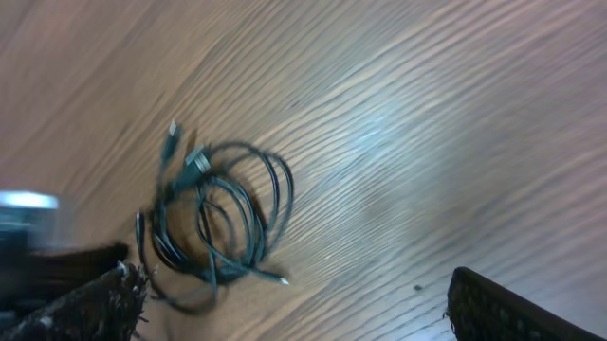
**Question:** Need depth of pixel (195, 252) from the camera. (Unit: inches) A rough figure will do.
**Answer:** 14 inches

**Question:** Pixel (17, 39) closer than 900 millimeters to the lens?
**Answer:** yes

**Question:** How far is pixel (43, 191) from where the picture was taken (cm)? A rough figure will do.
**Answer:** 44 centimeters

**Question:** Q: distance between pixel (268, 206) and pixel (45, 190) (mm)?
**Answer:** 355 millimeters

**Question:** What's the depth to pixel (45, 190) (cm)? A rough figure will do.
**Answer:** 44 centimeters

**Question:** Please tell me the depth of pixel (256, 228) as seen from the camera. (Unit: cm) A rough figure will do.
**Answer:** 33 centimeters

